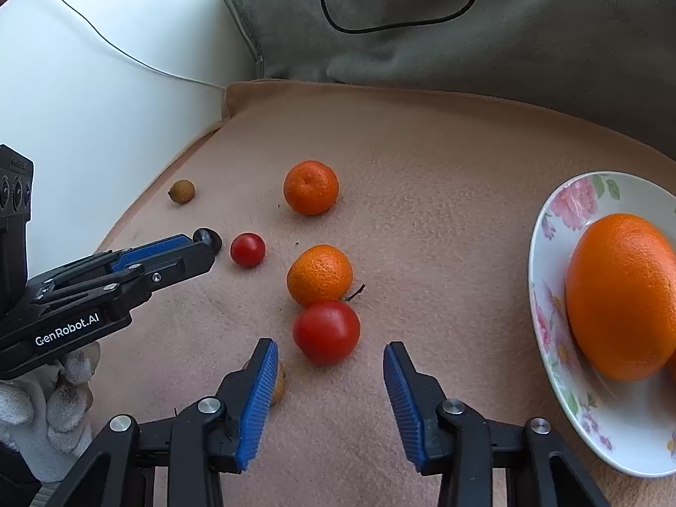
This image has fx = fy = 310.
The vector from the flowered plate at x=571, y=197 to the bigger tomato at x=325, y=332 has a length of 161 mm.
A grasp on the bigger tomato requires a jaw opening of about 33 mm.
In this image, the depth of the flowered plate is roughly 132 mm.
